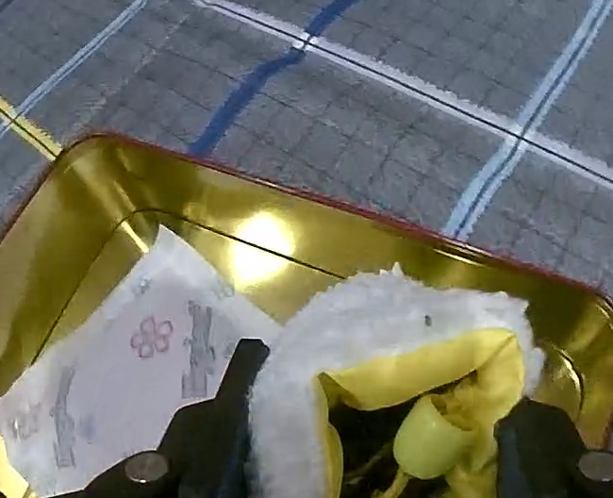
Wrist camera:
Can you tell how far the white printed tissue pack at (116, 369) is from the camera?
Approximately 172 millimeters.
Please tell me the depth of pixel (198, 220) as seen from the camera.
Approximately 199 millimeters.
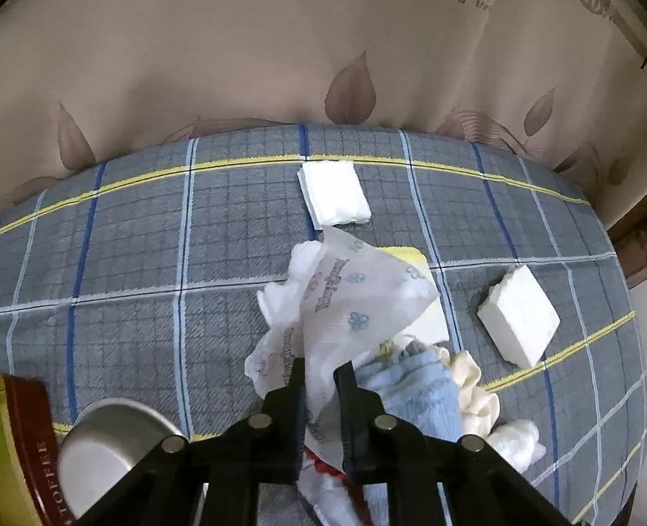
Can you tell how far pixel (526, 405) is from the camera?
Approximately 179 millimeters.
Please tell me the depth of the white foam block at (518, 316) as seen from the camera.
Approximately 186 millimeters.
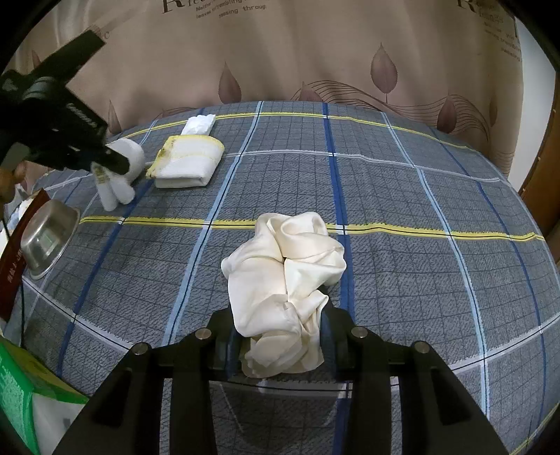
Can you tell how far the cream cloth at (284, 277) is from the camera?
Approximately 97 millimeters.
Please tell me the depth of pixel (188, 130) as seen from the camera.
Approximately 264 millimeters.
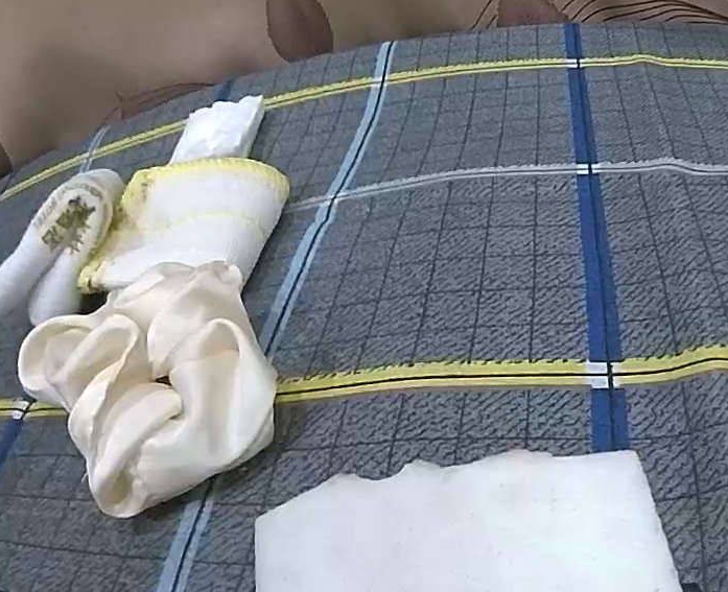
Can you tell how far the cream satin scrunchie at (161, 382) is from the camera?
Approximately 172 millimeters.
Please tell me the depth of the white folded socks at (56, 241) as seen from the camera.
Approximately 229 millimeters.
